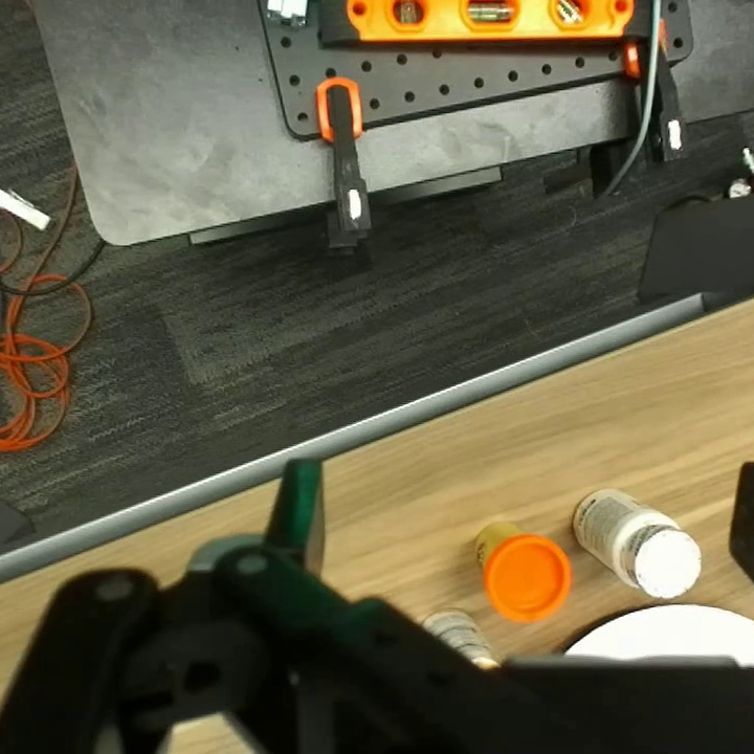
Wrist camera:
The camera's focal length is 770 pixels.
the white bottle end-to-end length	88 millimetres
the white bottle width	45 millimetres
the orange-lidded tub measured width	53 millimetres
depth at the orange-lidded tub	451 millimetres
